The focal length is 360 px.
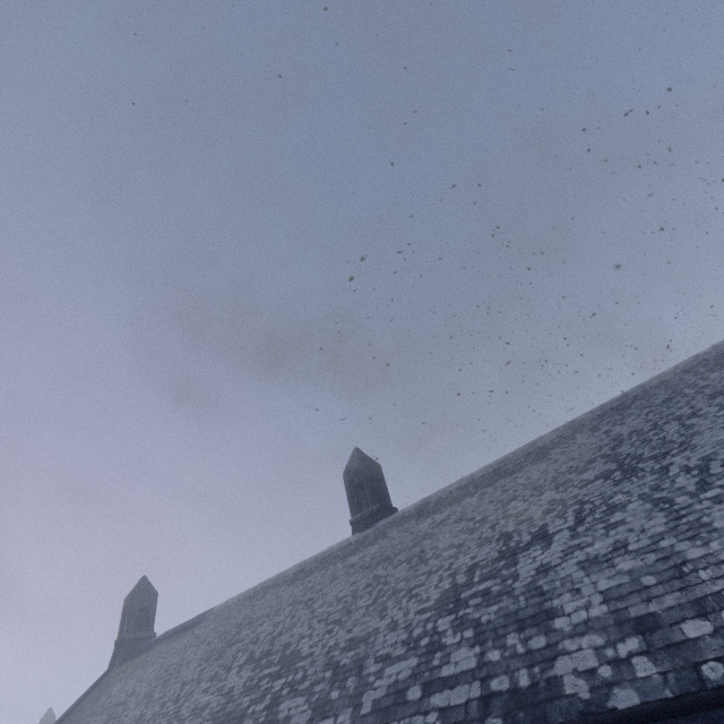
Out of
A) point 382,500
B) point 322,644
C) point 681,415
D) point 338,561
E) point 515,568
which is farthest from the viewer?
point 382,500

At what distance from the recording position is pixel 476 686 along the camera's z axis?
646 cm

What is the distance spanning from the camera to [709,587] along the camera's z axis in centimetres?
550

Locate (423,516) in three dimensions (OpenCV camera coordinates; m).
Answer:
(2.43, 6.08, 14.24)

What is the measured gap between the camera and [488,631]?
7.30 metres

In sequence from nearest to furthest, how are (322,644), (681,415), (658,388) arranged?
(681,415) → (322,644) → (658,388)

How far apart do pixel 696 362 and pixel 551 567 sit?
844 centimetres

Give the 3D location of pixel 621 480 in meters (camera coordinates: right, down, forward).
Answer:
(6.26, 2.85, 8.73)

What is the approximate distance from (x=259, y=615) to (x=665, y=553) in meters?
15.1

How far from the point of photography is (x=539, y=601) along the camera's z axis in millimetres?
7172

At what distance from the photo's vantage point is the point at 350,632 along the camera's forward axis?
10.3 meters

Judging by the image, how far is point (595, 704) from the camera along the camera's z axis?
5.11 m

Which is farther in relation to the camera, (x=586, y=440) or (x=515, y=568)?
(x=586, y=440)

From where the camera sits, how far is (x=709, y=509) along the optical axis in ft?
21.6

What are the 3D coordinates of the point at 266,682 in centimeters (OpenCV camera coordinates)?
(-281, 942, 1063)

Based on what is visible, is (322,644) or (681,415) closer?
(681,415)

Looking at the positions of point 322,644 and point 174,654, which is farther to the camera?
point 174,654

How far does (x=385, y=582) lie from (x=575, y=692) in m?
7.06

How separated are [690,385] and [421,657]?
10.3 metres

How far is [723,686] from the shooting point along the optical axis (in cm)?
445

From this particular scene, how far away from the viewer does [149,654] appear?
64.5 ft

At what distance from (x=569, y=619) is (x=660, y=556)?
1.96m

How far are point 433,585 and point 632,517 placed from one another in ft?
17.0
